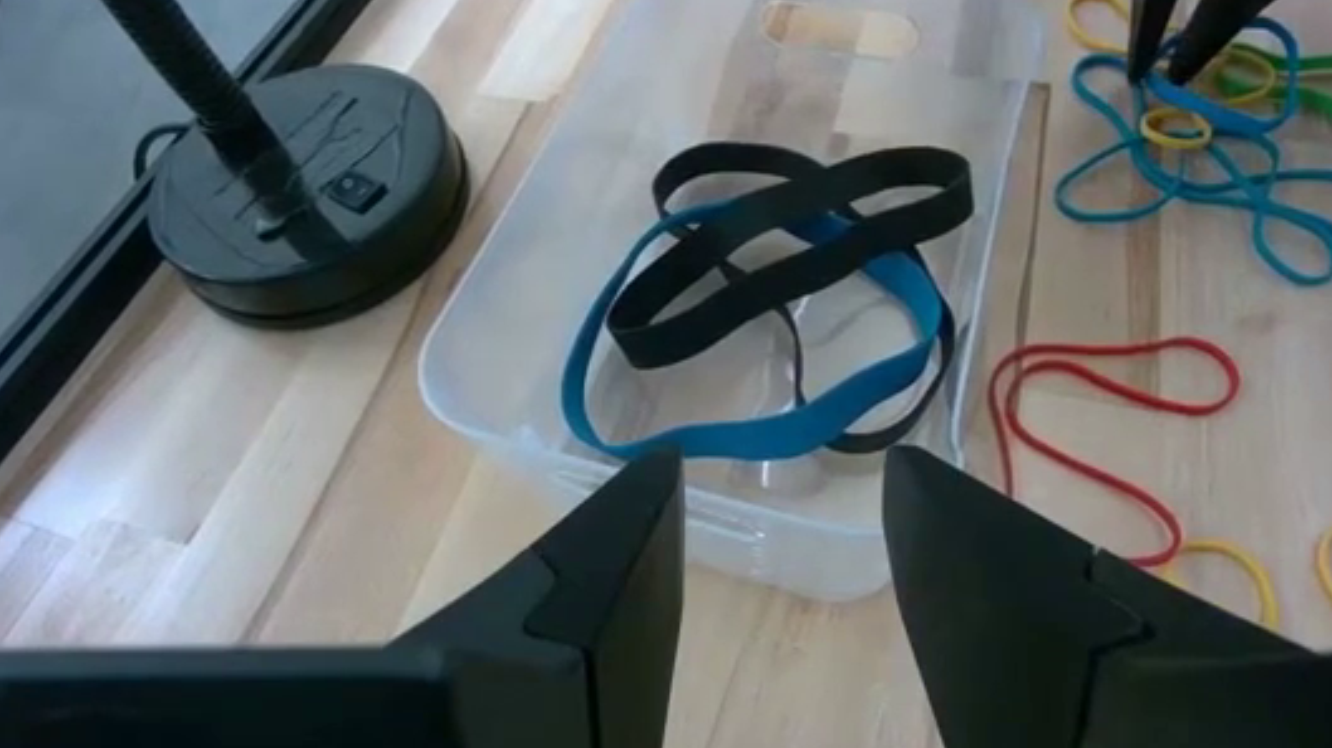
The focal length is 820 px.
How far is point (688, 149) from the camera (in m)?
0.327
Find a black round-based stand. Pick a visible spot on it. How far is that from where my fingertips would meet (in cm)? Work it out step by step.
Where the fingertips would meet: at (787, 480), depth ≈ 11.0 cm
Black round-based stand: at (298, 232), depth ≈ 31.3 cm
Forward = object depth − fingertip depth = 31.3 − 11.0 = 20.3 cm
Right of the fingertips ≈ -17.0 cm
Down from the fingertips ≈ -6.0 cm
Distance = √(forward² + right² + down²) = √(20.3² + (-17.0)² + (-6.0)²) = 27.1 cm
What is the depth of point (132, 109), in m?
1.866
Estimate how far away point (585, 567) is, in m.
0.071
